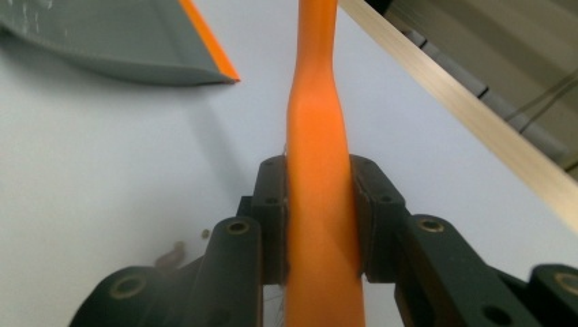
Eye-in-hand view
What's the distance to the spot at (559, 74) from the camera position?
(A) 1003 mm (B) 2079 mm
A
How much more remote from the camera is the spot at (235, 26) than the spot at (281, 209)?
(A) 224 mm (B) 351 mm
A
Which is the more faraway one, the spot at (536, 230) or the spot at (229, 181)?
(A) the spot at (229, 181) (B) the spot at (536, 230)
B
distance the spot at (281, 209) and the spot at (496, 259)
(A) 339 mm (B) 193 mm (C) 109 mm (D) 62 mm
B
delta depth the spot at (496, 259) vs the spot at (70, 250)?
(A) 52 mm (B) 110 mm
A
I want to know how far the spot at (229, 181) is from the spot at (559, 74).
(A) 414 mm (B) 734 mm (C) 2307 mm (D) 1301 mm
D
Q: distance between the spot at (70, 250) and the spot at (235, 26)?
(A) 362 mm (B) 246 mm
B
